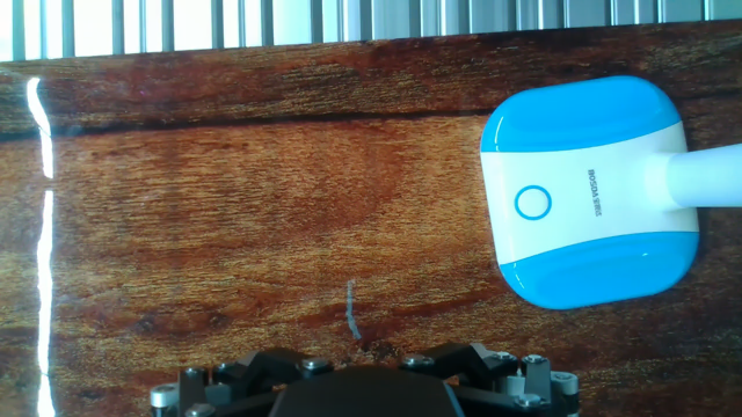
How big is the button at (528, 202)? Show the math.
Actual size ≈ 2.7 cm
Endpoints: (515, 202), (551, 202)
Size in the image = 551 - 515 = 36 px
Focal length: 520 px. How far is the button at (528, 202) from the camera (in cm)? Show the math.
Depth = focal length * actual size / size in the image = 520 * 2.7 / 36 = 39.0 cm
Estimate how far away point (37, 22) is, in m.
0.421
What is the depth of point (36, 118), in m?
0.421
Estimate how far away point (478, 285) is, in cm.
42.8
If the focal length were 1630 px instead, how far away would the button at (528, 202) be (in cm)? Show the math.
Depth = focal length * actual size / size in the image = 1630 * 2.7 / 36 = 122.2 cm
